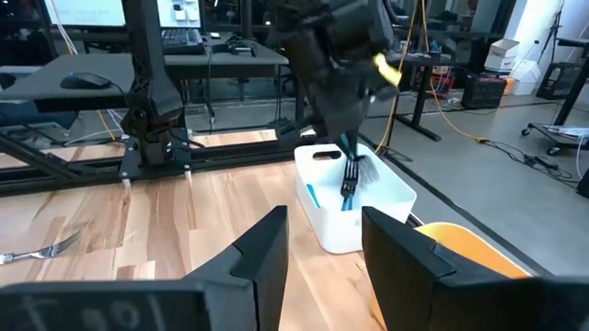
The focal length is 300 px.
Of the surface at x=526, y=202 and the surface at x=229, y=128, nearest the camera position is the surface at x=526, y=202.
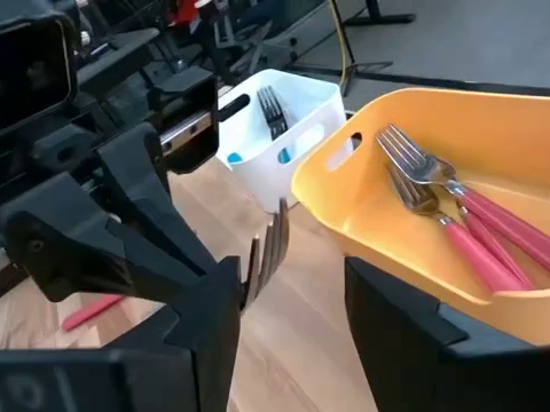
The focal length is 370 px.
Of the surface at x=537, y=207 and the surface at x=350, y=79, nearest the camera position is the surface at x=537, y=207.
